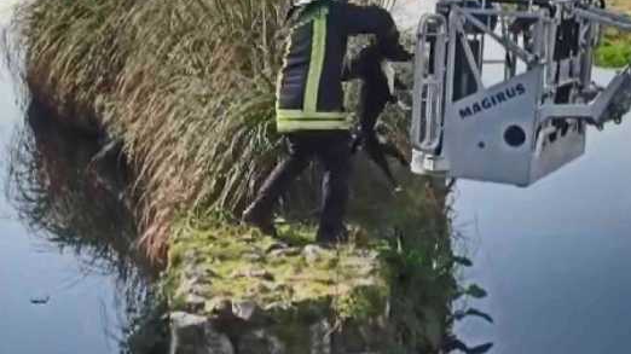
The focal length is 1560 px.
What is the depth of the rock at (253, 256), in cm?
1056.2
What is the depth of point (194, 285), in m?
9.812
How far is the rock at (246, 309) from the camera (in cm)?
948.4
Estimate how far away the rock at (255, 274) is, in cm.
1008.6
